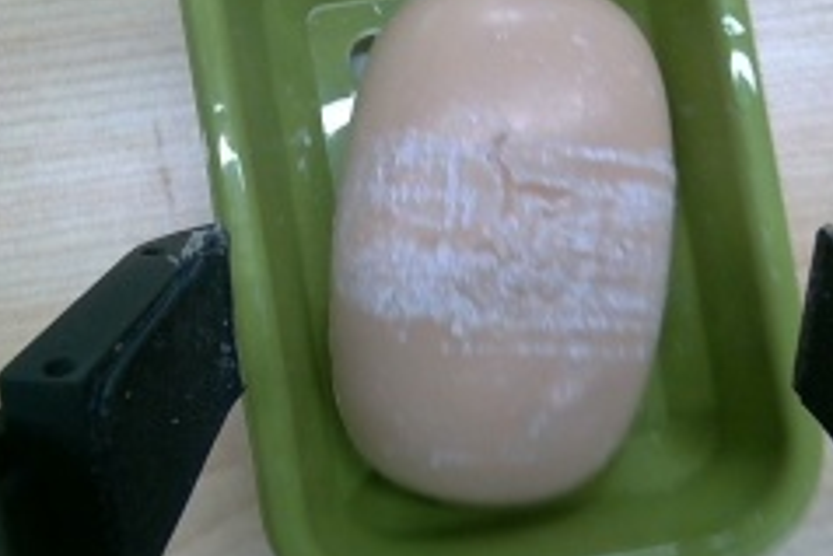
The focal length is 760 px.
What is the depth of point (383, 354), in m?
0.123
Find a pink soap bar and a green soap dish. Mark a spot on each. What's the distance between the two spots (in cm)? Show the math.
Pink soap bar: at (502, 236), depth ≈ 12.2 cm
Green soap dish: at (733, 260), depth ≈ 13.3 cm
Difference across the image ≈ 4.2 cm
Depth difference = 13.3 - 12.2 = 1.1 cm
Total distance = √(difference across the image² + depth difference²) = √(4.2² + 1.1²) = 4.3 cm
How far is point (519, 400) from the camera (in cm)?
12.2
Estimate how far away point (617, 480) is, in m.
0.139
